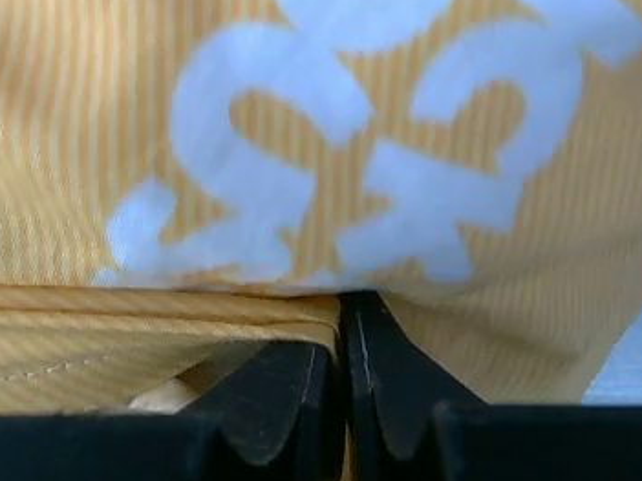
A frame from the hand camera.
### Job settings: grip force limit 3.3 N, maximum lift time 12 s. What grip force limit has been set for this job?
3.3 N

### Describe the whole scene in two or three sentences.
A close-up shows yellow-tan fabric with fine stripes and large pale, curvy printed shapes. A hemmed or folded edge of the cloth runs in from the left, and dark gripper fingers meet at the bottom, seemingly pinching the material. A small patch of pale blue shows at the right edge.

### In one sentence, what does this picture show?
It shows a robot-style gripper up close against a piece of printed, finely striped cloth.

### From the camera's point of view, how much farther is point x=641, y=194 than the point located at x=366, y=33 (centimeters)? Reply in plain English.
Estimated 2.6 cm.

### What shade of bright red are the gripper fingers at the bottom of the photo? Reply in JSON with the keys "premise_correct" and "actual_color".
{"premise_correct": false, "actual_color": "black or very dark"}

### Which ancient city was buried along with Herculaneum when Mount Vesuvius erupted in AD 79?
Pompeii

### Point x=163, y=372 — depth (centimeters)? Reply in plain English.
13.0 cm from the camera.

